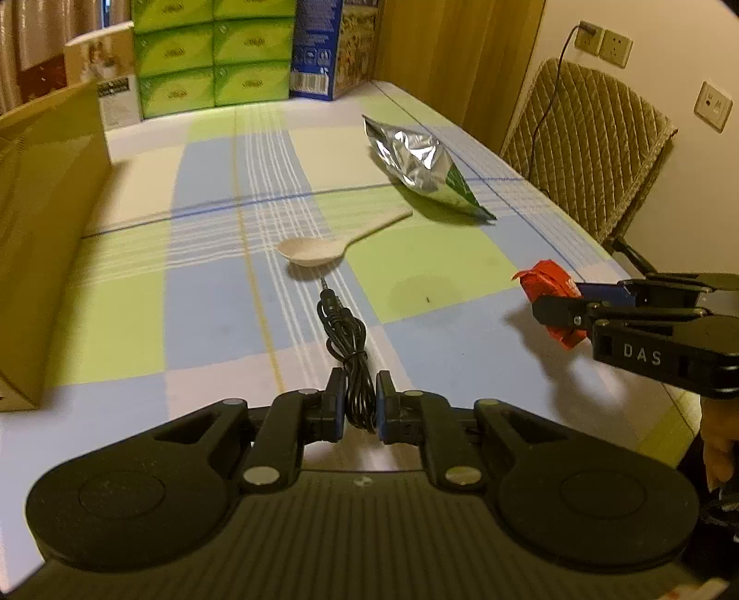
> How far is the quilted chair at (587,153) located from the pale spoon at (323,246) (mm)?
about 760 mm
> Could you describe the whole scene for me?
A table covered in a pastel checked cloth has a spoon, a bundled black cable and a silver and green bag on it, with green packs and other boxes at the far end. A second black gripper on the right holds a crumpled red item. Behind the table are a quilted chair, a wooden panel and a wall with sockets.
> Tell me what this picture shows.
A table with a checked cloth holds a pale spoon, a foil bag and some boxes, while a black gripper is at a bundled black cable.
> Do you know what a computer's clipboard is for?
It temporarily holds content you copy or cut so you can paste it elsewhere.
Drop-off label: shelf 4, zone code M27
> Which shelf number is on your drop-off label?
Shelf 4
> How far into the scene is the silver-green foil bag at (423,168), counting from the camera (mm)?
about 327 mm
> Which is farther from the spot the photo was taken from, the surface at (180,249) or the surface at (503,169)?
the surface at (503,169)
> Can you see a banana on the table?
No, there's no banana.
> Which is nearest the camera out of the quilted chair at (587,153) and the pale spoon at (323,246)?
the pale spoon
